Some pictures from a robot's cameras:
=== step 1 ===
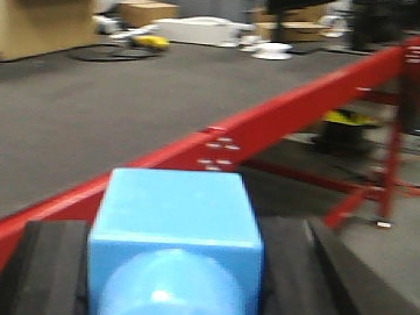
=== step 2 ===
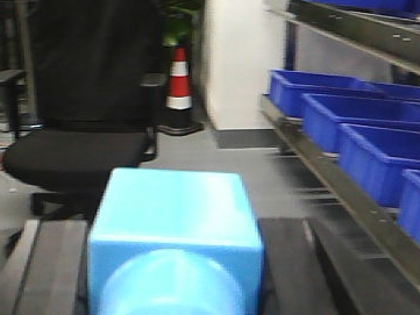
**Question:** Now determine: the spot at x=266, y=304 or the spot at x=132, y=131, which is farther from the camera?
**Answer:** the spot at x=132, y=131

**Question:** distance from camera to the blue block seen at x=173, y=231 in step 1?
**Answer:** approx. 10.3 cm

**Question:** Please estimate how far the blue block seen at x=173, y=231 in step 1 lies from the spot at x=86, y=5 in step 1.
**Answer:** approx. 188.7 cm

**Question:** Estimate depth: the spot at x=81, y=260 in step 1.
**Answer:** approx. 10.2 cm

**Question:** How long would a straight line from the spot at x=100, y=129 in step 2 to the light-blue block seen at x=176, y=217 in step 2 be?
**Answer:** approx. 221.8 cm

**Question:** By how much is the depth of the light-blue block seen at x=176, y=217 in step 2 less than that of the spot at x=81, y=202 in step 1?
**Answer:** 78.8 cm

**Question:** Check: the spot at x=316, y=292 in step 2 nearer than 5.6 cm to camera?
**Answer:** no

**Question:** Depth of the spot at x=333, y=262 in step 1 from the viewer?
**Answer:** approx. 10.3 cm

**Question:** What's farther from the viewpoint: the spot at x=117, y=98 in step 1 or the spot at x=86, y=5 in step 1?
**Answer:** the spot at x=86, y=5 in step 1

